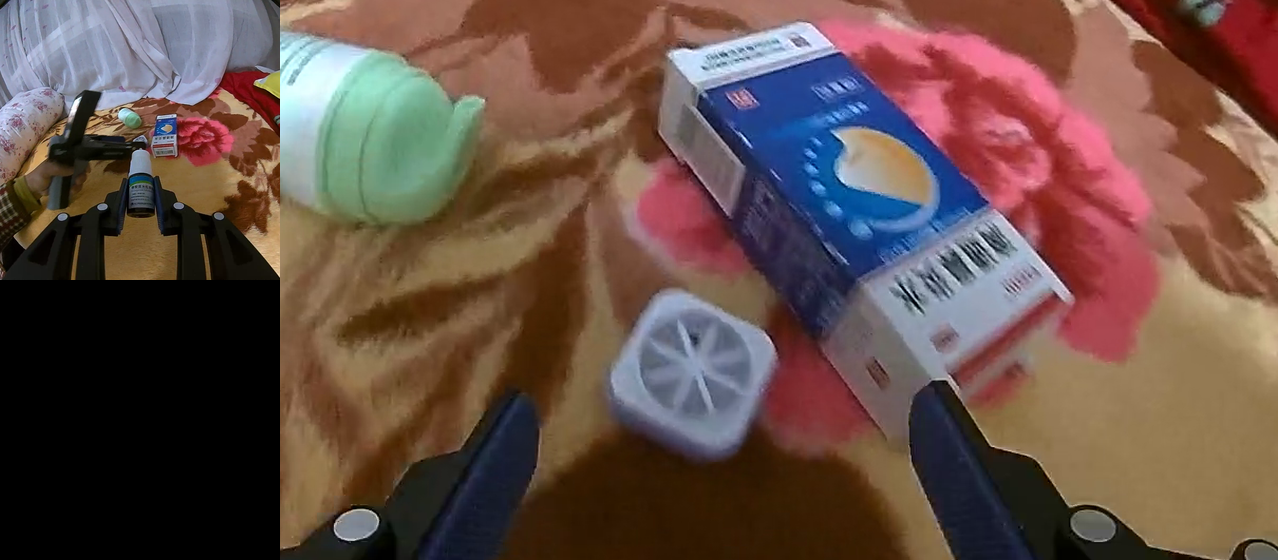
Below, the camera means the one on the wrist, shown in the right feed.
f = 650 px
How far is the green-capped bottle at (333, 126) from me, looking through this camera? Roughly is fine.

14 cm

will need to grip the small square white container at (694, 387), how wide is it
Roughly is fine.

3 cm

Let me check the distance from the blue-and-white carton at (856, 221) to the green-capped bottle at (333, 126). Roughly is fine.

13 cm

